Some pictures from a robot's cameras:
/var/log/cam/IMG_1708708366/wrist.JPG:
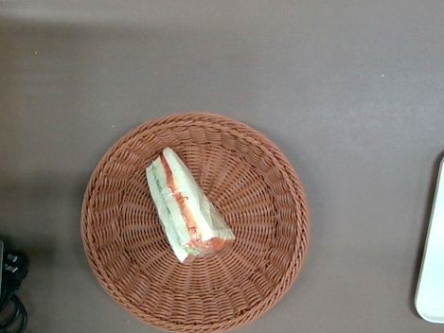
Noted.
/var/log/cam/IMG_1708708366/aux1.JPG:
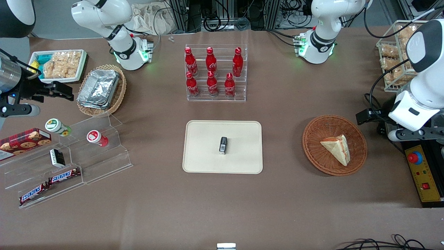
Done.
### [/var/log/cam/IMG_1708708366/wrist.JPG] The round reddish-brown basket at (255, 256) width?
about 28.9 centimetres

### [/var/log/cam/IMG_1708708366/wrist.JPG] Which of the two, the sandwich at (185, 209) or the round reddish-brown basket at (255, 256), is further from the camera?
the round reddish-brown basket

